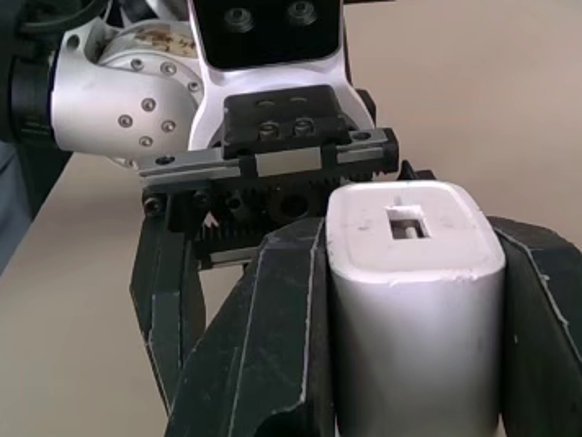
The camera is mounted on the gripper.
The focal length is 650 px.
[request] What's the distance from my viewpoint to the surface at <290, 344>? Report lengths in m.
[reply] Looks like 0.065 metres.
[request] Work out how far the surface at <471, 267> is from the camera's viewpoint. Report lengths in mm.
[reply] Roughly 75 millimetres from the viewpoint.
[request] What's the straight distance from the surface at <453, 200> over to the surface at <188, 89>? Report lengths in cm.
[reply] About 20.4 centimetres apart.
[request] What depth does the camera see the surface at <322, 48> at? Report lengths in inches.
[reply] Depth: 7.4 inches.
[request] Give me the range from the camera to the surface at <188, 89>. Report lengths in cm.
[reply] I'd say 27.7 centimetres.
